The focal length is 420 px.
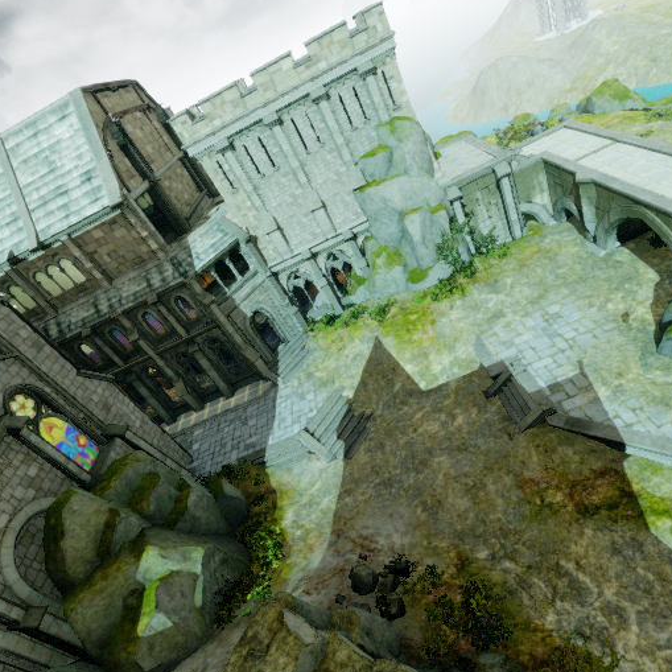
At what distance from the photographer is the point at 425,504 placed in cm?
2006

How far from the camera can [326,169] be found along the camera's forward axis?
27.3 m

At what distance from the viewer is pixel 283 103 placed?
81.5ft

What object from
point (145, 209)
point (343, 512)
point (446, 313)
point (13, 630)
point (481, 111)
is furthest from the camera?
point (481, 111)

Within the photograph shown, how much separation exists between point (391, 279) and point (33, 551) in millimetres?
23490

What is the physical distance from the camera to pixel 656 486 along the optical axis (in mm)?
15763

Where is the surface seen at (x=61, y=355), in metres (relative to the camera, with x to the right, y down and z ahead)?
(-14.01, 0.96, 22.24)

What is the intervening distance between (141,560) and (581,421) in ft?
61.3

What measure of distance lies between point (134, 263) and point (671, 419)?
96.2ft

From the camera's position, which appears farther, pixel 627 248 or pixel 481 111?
pixel 481 111

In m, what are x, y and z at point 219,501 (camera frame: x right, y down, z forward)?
(-5.82, 8.27, 21.88)

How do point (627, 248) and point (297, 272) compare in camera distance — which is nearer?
point (627, 248)

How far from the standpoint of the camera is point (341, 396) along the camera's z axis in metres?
26.5

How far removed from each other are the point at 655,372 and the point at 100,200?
30000mm

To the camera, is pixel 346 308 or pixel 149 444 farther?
pixel 346 308

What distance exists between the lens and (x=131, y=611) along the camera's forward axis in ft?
52.2

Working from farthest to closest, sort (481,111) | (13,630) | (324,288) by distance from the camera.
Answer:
(481,111) > (324,288) > (13,630)

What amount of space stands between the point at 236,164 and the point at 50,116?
36.4 ft

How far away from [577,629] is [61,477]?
21.2 metres

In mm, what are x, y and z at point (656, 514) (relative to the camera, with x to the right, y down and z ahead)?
(11703, 6469, 15186)

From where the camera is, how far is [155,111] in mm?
35077

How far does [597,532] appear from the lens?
51.8 ft

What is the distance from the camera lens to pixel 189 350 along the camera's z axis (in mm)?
29230
